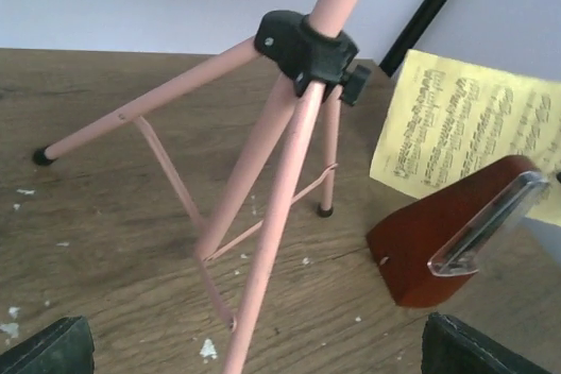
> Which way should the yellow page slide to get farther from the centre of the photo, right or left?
right
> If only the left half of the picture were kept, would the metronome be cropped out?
yes
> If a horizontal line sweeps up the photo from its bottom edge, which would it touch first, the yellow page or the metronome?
the metronome
